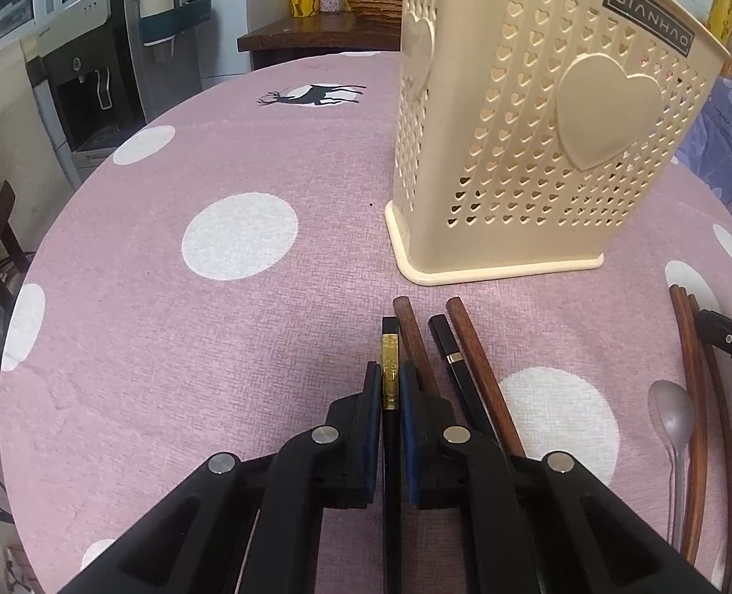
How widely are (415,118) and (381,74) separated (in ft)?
0.99

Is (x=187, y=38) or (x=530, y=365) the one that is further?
(x=187, y=38)

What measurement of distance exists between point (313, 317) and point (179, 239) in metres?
0.10

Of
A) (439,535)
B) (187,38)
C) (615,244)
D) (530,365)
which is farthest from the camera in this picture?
(187,38)

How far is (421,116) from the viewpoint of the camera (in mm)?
103

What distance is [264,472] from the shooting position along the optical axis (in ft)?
0.23

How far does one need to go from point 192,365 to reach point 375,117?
0.24m

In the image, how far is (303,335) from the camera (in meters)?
0.14

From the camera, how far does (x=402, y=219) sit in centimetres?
15.9

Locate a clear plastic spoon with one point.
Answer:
(673,422)

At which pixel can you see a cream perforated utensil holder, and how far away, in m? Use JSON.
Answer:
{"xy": [526, 128], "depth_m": 0.091}

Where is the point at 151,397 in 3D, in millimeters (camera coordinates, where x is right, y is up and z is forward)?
(-95, -45, 121)

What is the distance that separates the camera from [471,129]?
0.302ft

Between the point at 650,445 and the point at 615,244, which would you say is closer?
the point at 650,445

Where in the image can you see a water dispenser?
(79, 84)

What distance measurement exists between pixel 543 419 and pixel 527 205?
92mm

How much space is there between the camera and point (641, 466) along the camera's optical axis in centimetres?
10.1

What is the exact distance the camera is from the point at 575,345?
14.0 centimetres

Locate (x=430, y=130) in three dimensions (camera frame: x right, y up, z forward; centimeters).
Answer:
(2.0, 5.4, 9.8)

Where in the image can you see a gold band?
(388,367)

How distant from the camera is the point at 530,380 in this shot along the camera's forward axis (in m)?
0.13
